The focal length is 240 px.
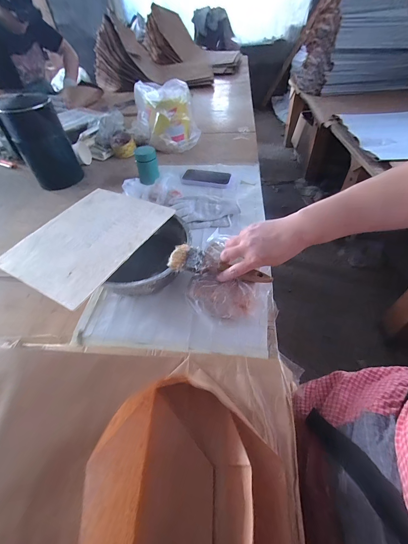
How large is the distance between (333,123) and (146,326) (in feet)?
5.128

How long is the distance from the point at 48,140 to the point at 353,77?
1.975 meters

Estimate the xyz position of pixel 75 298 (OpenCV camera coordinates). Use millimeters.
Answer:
(-198, 42, 364)

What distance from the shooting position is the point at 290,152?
2.304 meters

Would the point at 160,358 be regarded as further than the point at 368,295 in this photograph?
No

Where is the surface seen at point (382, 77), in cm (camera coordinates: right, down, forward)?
(120.4, -131.1, 161.8)

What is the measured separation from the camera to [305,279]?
4.224 feet

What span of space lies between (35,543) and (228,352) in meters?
0.297

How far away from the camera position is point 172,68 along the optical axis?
73.44 inches

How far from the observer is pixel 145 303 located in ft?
1.500

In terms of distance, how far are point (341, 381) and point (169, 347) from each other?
0.950 feet

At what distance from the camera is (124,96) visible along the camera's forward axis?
5.101 ft

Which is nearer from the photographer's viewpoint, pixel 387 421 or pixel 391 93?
pixel 387 421

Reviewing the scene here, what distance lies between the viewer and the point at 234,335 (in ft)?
1.318

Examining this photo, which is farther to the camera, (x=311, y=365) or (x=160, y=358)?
(x=311, y=365)

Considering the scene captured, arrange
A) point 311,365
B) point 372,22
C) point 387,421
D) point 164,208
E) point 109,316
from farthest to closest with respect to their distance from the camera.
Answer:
point 372,22 > point 311,365 > point 164,208 > point 109,316 > point 387,421

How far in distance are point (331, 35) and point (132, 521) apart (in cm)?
243.8

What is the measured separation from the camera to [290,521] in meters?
0.252

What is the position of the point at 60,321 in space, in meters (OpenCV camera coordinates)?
(-0.268, 0.092, 0.439)

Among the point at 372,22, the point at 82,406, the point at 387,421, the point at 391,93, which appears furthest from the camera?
the point at 391,93

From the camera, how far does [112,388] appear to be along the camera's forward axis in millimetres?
356

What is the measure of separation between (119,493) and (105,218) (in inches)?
17.41

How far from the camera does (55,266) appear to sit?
41.9 cm
